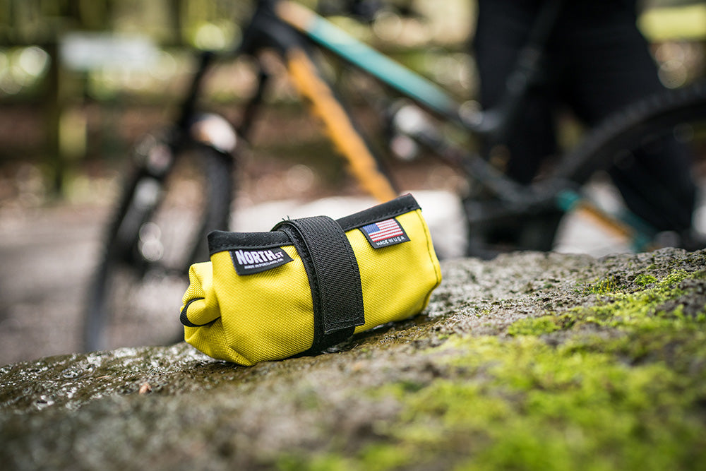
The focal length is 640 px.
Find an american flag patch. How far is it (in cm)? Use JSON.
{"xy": [385, 233], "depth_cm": 42.0}
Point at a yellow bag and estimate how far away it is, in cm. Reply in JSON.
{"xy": [310, 284], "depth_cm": 38.7}
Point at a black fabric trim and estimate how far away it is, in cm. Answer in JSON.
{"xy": [284, 238], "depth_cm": 40.0}
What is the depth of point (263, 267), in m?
0.38
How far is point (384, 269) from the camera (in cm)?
41.3
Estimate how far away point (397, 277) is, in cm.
41.8
